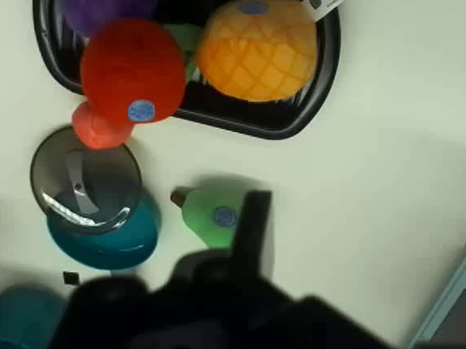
gripper opening for the red toy at (134, 74) = 3 in
distance camera to the lid at (87, 189) = 22 in
